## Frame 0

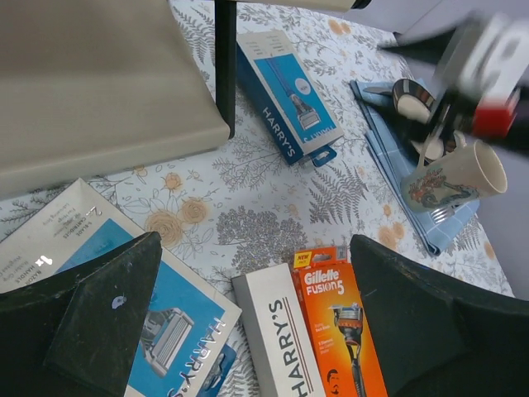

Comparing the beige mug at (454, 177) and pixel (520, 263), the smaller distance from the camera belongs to the beige mug at (454, 177).
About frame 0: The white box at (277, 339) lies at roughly 319 millimeters from the camera.
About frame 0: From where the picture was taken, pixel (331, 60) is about 616 millimeters away.
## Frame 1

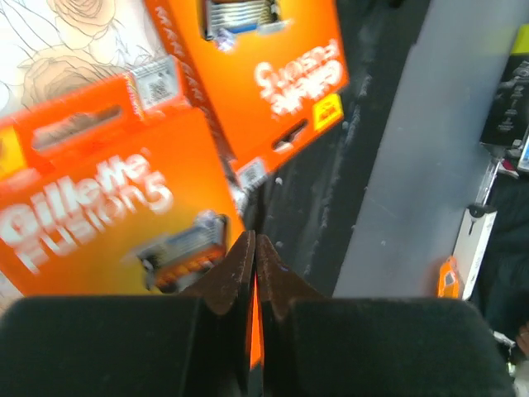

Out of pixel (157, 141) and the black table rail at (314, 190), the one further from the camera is the black table rail at (314, 190).
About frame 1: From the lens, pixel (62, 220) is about 125 millimeters away.
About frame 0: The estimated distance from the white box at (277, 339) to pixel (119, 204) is 203 millimeters.
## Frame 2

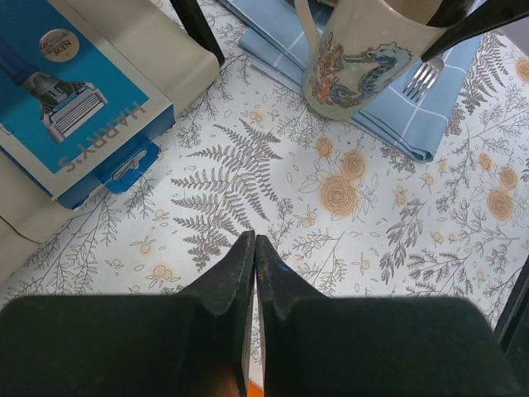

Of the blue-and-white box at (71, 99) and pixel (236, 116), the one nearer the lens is the blue-and-white box at (71, 99).
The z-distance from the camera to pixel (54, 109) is 238 millimeters.
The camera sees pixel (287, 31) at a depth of 367 millimeters.
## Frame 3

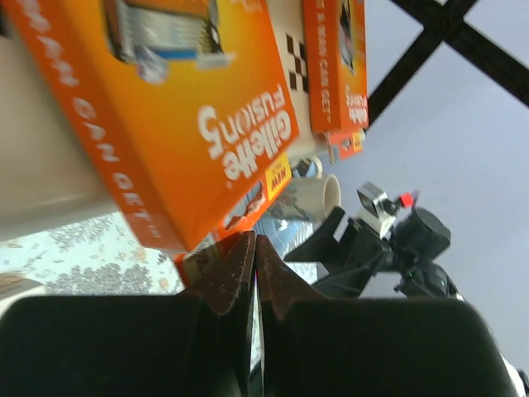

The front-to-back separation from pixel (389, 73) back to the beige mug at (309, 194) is 189 millimeters.
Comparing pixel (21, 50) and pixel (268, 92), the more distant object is pixel (268, 92).
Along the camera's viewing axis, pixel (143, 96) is 91 millimeters out.
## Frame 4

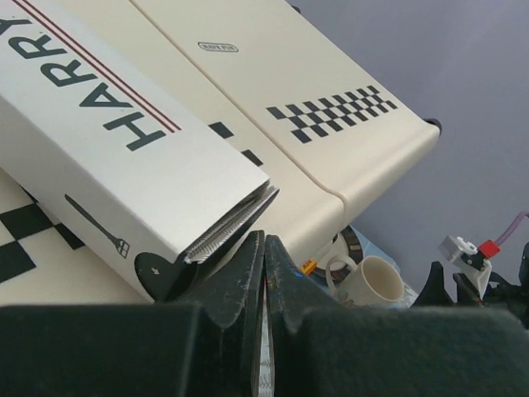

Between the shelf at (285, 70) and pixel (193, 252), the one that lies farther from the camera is the shelf at (285, 70).
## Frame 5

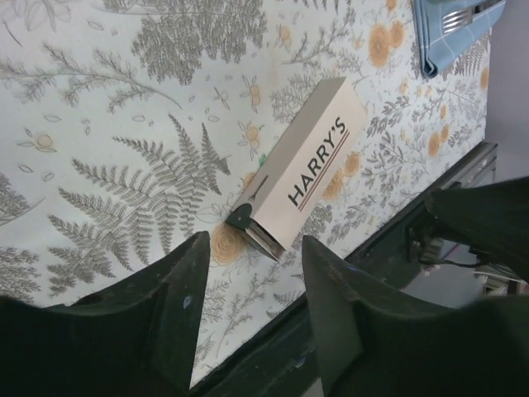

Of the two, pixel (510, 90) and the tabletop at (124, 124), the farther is pixel (510, 90).
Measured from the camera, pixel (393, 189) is 466 millimeters away.
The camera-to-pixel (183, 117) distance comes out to 242 millimeters.
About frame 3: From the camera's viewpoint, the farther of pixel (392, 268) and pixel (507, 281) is pixel (507, 281).
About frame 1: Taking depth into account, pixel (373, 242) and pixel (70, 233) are 301 millimeters apart.
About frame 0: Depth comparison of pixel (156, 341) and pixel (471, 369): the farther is pixel (156, 341).
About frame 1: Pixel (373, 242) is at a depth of 351 millimeters.
